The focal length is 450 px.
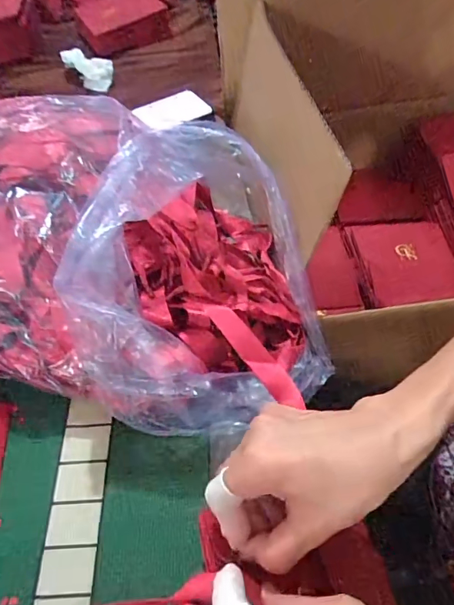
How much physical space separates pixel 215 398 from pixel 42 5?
3.498ft

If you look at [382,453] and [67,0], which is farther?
[67,0]

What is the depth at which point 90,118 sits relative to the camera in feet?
1.413

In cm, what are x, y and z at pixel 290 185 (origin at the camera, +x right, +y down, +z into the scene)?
(10.9, -20.1, 78.1)

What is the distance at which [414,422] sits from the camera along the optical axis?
272mm

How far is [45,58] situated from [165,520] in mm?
824

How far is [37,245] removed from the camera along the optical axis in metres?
0.363

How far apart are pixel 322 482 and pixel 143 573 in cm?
16.4

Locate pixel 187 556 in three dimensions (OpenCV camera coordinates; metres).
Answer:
(-0.029, 0.185, 0.329)

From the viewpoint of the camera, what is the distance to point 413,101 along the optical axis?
71.7 centimetres

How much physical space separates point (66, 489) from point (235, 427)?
0.144 m

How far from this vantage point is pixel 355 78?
2.143 feet

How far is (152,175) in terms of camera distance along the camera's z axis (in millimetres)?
380

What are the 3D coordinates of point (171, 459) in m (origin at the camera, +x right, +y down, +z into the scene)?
(-0.046, 0.130, 0.375)

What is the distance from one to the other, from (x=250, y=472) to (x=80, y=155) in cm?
29.1

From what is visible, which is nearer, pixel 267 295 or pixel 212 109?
pixel 267 295

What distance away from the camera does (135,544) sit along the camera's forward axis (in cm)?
33.8

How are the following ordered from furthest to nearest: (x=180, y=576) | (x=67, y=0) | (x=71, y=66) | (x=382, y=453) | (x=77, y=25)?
(x=67, y=0) > (x=77, y=25) > (x=71, y=66) > (x=180, y=576) > (x=382, y=453)

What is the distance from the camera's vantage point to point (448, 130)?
2.496ft

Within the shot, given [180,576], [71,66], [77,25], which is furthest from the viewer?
[77,25]

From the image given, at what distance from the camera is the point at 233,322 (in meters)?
0.376

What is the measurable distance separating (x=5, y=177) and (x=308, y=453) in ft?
1.094

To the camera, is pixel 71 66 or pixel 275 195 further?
pixel 71 66
